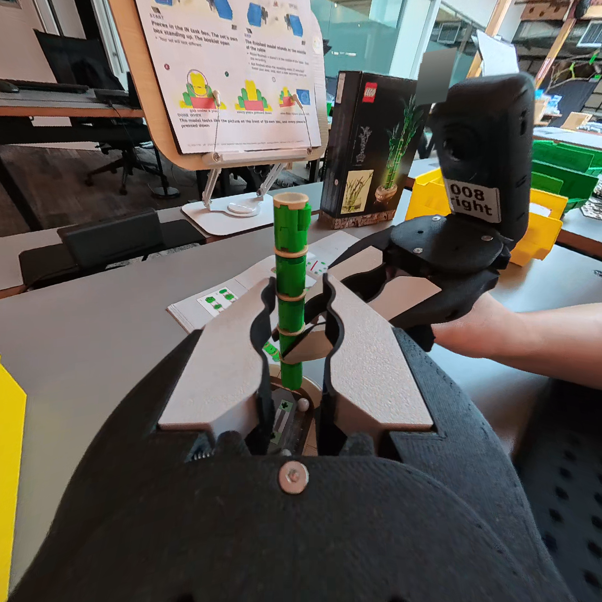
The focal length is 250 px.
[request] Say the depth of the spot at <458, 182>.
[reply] 16.4 centimetres
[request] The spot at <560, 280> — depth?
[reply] 49.6 centimetres
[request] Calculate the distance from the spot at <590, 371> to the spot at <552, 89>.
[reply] 778.5 centimetres
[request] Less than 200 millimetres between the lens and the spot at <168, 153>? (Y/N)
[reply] N
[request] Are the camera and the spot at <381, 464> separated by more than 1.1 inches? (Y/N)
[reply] Y
